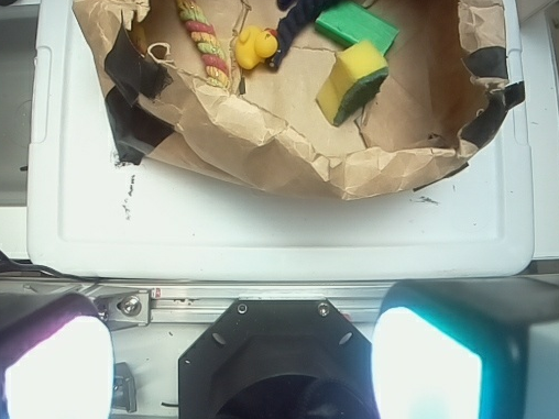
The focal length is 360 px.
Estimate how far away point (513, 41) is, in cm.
28.5
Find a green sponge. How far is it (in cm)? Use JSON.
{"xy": [355, 24], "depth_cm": 27.9}
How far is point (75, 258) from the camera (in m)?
0.276
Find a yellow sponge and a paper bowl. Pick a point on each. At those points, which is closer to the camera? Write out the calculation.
Yellow sponge: at (353, 81), depth ≈ 24.4 cm
Paper bowl: at (228, 120), depth ≈ 17.5 cm
Depths: 17.5 < 24.4
Closer: paper bowl
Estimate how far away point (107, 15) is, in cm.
18.9
